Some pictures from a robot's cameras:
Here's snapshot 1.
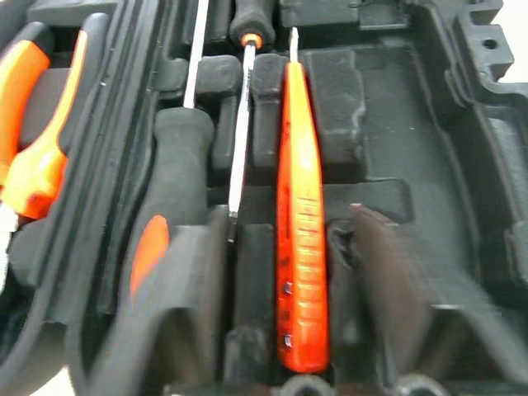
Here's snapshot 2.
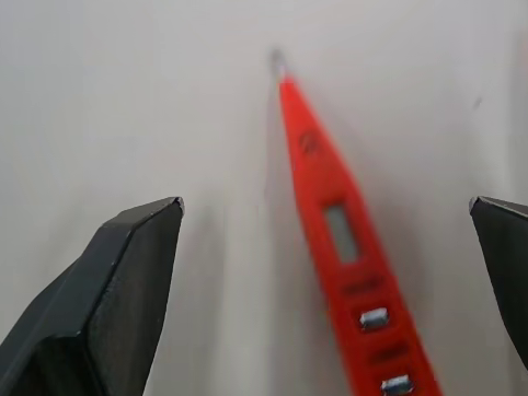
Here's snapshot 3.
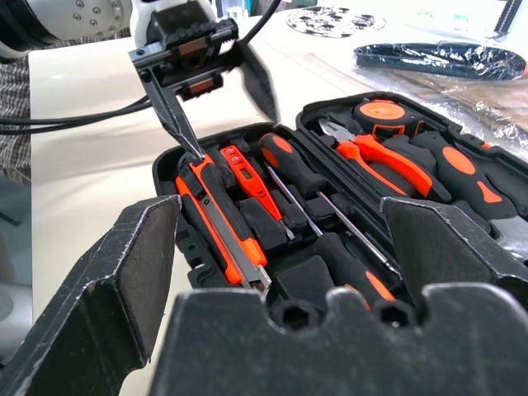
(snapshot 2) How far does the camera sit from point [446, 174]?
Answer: The range from the camera to point [446, 174] is 5.1 inches.
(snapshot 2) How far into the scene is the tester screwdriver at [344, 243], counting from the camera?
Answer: The distance from the camera to the tester screwdriver at [344, 243] is 4.6 inches.
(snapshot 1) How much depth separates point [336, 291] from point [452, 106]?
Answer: With point [336, 291] set to zero depth, point [452, 106] sits at 1.1 inches.
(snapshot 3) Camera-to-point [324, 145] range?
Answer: From the lens, point [324, 145] is about 12.0 inches away.
